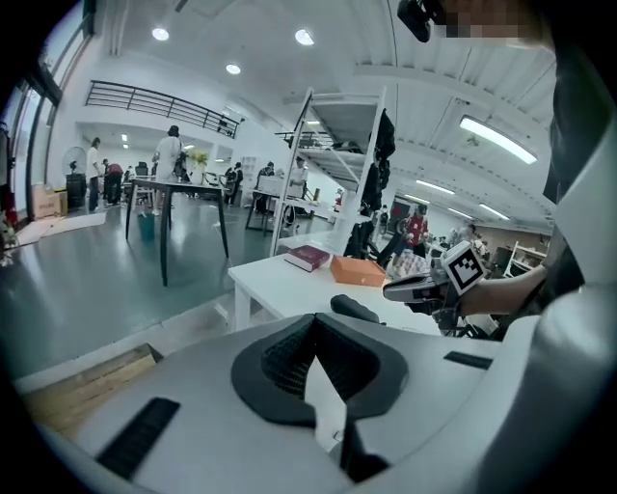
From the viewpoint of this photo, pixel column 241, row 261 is 1498mm away.
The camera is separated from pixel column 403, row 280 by 272mm.
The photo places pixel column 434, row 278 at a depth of 231mm.
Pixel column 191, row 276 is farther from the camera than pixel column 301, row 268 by 355mm.
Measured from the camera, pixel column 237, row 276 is 490mm away.
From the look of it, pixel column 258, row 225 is 2895mm from the camera.
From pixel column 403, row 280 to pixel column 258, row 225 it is 2937mm.
